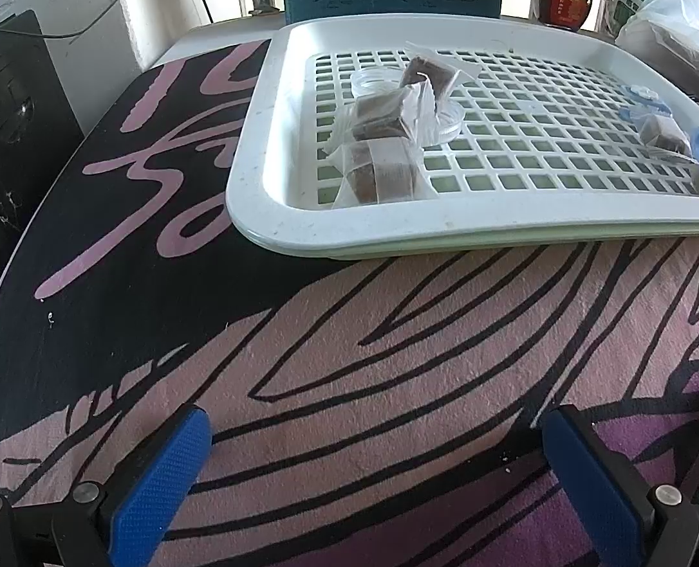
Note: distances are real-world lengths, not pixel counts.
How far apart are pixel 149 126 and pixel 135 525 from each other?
25.7 centimetres

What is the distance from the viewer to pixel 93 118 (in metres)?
0.371

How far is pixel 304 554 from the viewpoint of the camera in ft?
0.289

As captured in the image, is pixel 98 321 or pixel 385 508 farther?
pixel 98 321

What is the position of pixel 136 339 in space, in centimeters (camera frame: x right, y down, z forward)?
(-8.0, 2.0, 13.3)

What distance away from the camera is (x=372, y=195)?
0.469ft

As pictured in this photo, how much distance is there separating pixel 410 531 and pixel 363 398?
0.141ft

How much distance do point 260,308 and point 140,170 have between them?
133 millimetres

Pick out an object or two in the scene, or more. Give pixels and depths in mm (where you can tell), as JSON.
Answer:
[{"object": "white slotted tray", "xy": [269, 224], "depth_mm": 114}, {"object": "clear round lid", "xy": [372, 82]}]

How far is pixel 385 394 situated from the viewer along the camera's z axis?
0.117 metres

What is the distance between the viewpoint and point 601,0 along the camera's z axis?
0.409 metres

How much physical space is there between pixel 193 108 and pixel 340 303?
201mm

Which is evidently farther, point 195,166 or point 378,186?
point 195,166

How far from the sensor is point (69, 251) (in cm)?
16.4

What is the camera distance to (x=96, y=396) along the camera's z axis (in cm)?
11.8

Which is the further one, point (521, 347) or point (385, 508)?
point (521, 347)

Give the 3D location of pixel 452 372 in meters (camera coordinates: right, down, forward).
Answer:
(0.033, 0.028, 0.120)

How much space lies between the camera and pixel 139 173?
20.0 centimetres
